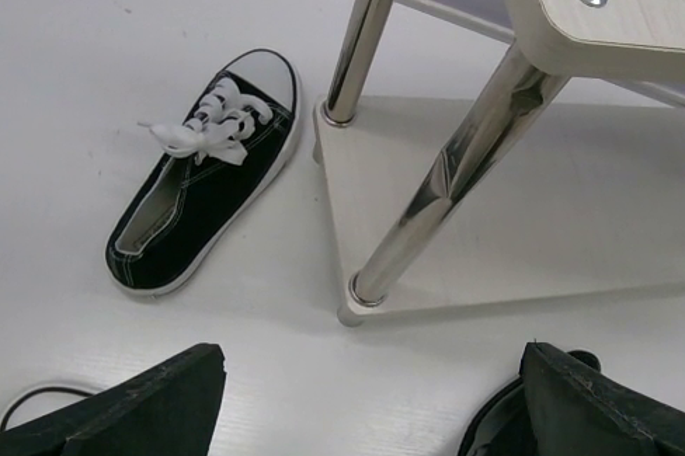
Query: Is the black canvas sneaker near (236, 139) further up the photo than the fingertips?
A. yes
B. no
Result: A
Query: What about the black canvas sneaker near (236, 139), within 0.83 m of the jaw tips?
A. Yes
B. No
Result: A
